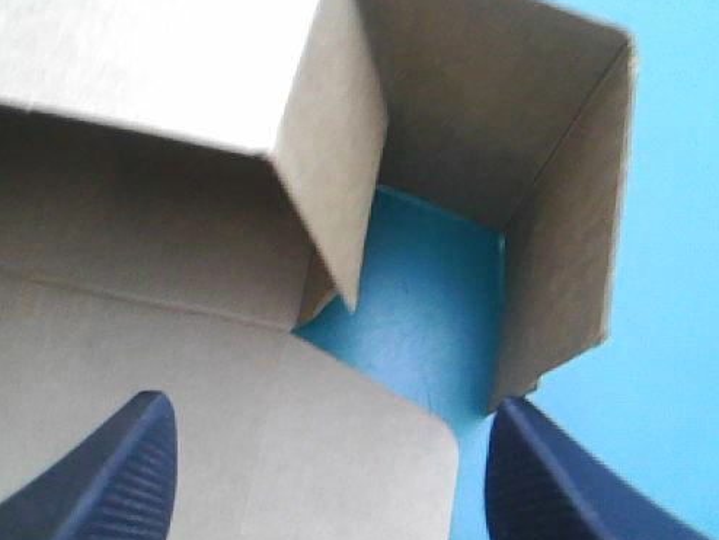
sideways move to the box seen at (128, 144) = Left 11.6 cm
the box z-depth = 42.1 cm
